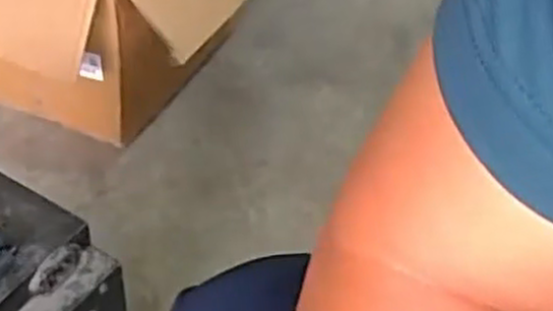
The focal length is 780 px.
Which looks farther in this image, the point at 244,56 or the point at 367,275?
the point at 244,56

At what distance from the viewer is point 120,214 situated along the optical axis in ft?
3.31

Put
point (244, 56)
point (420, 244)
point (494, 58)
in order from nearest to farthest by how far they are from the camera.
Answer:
point (494, 58), point (420, 244), point (244, 56)

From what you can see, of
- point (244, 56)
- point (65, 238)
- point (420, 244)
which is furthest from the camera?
point (244, 56)

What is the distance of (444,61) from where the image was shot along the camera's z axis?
0.26 metres

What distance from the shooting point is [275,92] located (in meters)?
1.24

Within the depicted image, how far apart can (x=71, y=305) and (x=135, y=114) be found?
62.0cm

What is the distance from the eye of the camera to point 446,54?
0.26m

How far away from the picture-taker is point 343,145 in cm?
115.3

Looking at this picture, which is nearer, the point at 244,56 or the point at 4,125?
the point at 4,125

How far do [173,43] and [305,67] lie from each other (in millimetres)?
373

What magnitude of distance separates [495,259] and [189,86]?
983mm

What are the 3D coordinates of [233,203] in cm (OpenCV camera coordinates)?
(-5.8, 6.4, 104.9)

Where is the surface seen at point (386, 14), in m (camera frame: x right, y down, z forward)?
(0.192, -0.250, 1.413)

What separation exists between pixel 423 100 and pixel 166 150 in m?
0.90

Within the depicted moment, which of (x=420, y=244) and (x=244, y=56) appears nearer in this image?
(x=420, y=244)

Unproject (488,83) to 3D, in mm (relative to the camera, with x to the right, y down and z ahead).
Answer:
(61, -21, 240)

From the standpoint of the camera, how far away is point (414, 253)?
26.7 centimetres

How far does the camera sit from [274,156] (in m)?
1.15

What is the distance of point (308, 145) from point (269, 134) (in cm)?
6.0

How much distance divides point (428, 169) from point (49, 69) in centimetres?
85.9

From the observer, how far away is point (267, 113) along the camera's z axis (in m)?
1.20

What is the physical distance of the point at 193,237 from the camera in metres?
0.98
